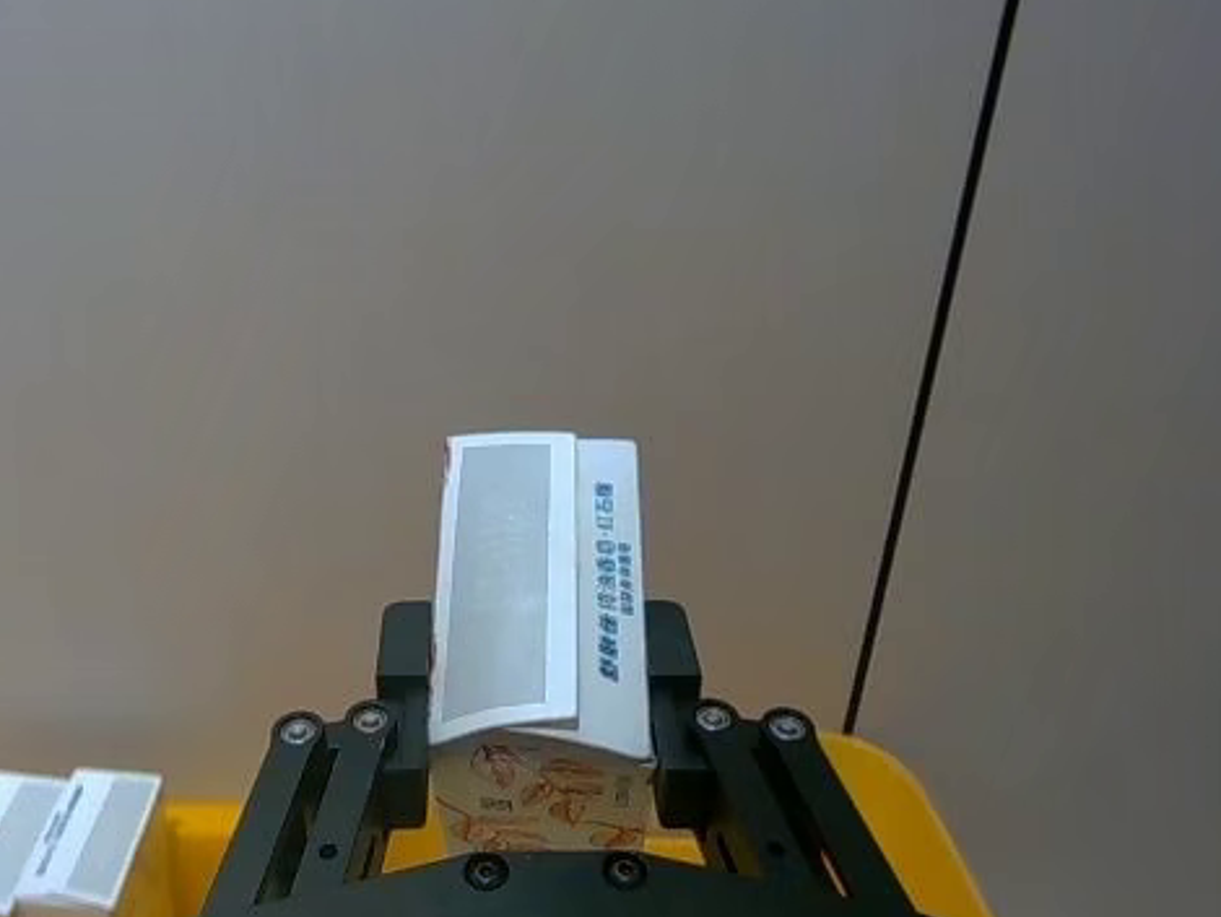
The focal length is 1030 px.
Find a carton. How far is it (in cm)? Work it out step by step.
Pixel: (539, 728)
Endpoints: (435, 643), (643, 638)
Size in the image = √((643 - 435)² + (643 - 638)²) = 208 px
True size ≈ 3.2 cm
Distance = focal length × true size / size in the image = 1030 × 3.2 / 208 = 15.8 cm
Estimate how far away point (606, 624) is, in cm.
15.6
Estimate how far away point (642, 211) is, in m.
0.315
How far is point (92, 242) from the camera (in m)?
0.323
